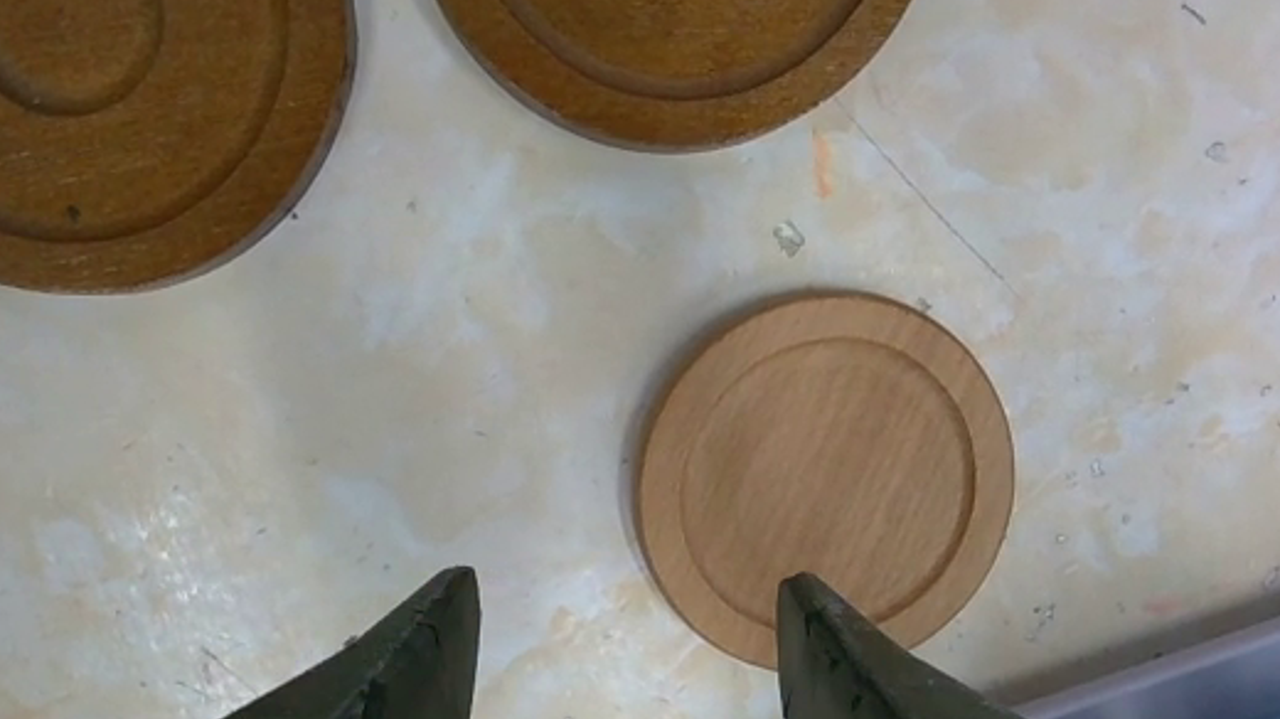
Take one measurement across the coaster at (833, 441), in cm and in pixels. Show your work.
Physical span ≈ 8.7 cm
Opposite edges: (639, 504), (1009, 447)
Span in the image = √((1009 - 639)² + (504 - 447)²) = 374 px
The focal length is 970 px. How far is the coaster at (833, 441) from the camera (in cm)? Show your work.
Depth = focal length · physical span / span in the image = 970 · 8.7 / 374 = 22.6 cm
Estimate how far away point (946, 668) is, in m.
0.239
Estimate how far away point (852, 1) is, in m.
0.198
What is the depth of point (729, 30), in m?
0.197
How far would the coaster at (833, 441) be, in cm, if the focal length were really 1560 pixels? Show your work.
Depth = focal length · physical span / span in the image = 1560 · 8.7 / 374 = 36.3 cm
